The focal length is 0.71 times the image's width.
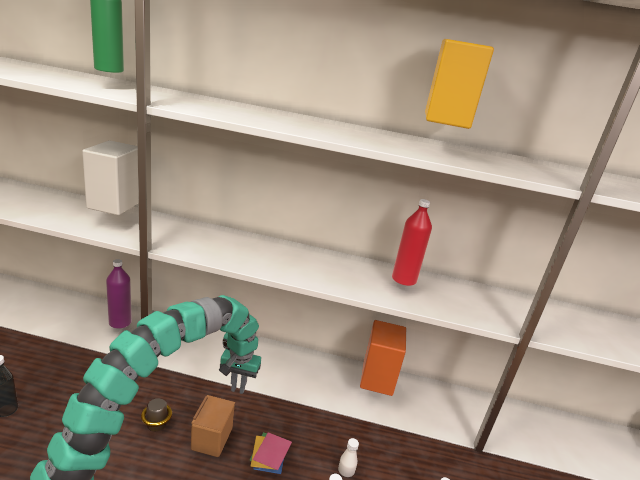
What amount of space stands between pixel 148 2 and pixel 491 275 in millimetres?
1455

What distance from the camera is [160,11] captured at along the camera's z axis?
1585 mm

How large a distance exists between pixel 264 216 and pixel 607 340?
50.60 inches

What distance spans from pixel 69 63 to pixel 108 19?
414 millimetres

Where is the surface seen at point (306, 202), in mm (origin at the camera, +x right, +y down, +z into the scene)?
(-52, -144, 1770)

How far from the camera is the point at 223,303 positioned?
46.21 inches

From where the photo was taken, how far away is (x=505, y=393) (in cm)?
155.6

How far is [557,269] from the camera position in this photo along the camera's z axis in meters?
1.35

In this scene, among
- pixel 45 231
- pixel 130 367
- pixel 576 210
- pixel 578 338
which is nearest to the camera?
pixel 130 367

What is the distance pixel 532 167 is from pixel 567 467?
1.10m

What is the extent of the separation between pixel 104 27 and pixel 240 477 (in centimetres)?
146.0

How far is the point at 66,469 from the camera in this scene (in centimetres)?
90.6

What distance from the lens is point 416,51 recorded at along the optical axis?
148.8 centimetres

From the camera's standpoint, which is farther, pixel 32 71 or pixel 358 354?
pixel 358 354

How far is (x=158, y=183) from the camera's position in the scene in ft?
6.09

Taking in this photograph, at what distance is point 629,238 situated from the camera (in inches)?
63.05

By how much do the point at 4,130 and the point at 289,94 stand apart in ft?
3.98

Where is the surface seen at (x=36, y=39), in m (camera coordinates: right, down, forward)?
(-1.047, -0.741, 1.707)

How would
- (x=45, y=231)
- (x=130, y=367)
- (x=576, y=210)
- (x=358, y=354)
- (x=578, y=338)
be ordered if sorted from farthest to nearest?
1. (x=358, y=354)
2. (x=45, y=231)
3. (x=578, y=338)
4. (x=576, y=210)
5. (x=130, y=367)

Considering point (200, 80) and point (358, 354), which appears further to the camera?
point (358, 354)

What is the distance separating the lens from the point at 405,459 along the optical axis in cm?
160.1

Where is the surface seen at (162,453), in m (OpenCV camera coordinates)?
(-0.505, 0.684, 1.481)

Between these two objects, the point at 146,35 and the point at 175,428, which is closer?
the point at 146,35
